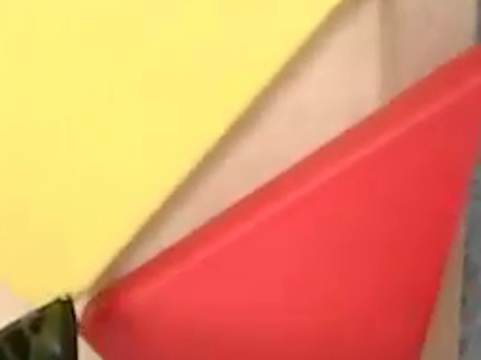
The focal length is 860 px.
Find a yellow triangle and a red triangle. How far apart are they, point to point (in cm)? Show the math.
Yellow triangle: at (21, 112), depth ≈ 12.0 cm
Red triangle: at (269, 334), depth ≈ 12.9 cm
Difference across the image ≈ 4.9 cm
Depth difference = 12.9 − 12.0 = 0.9 cm
Distance = √(difference across the image² + depth difference²) = √(4.9² + 0.9²) = 5.0 cm
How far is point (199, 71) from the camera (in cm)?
11.8
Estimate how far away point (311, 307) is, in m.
0.127
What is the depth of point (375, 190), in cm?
11.8
